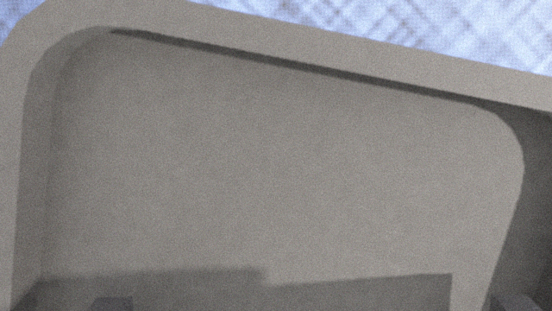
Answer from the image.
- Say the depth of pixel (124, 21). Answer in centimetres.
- About 8.0cm.
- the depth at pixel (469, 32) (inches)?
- Roughly 4.0in.
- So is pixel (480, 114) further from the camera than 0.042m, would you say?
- Yes.
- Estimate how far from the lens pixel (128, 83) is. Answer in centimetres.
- It's about 9.5cm away.
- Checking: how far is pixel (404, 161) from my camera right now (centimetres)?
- 10.1cm from the camera.
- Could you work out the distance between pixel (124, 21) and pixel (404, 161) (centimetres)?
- Around 6.8cm, point to point.
